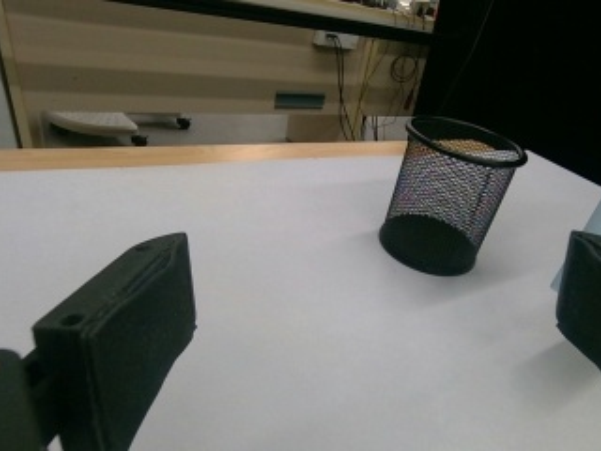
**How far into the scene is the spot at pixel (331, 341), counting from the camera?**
9.2 inches

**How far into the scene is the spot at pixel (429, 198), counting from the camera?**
11.1 inches

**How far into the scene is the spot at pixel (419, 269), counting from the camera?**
12.1 inches

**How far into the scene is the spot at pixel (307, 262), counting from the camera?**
11.7 inches

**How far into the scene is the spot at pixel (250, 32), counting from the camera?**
53.8 inches

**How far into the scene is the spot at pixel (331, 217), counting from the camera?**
14.2 inches

